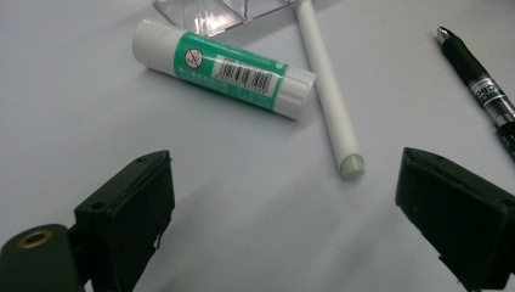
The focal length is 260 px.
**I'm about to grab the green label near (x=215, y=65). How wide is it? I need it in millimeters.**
23 millimeters.

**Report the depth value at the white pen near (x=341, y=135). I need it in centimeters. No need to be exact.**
13 centimeters.

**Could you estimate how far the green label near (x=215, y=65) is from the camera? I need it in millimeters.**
131 millimeters.

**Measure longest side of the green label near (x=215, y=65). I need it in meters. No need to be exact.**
0.06 meters.

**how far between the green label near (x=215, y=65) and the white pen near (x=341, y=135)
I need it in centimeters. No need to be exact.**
7 centimeters.

